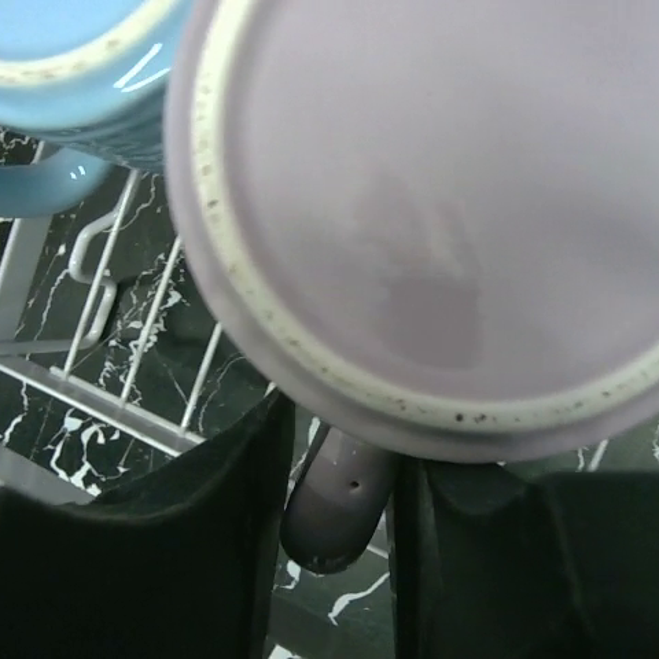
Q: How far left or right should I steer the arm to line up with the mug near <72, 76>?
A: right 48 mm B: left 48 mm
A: B
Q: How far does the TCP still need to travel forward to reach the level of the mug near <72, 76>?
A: 23 mm.
